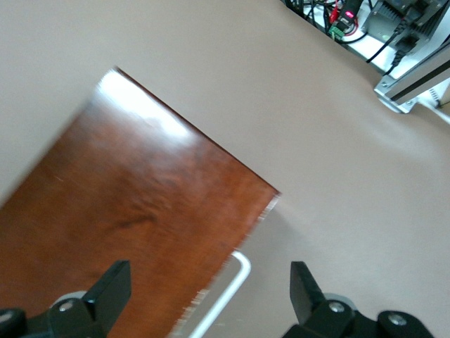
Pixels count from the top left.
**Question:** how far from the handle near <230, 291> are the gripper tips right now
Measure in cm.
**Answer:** 38.0 cm

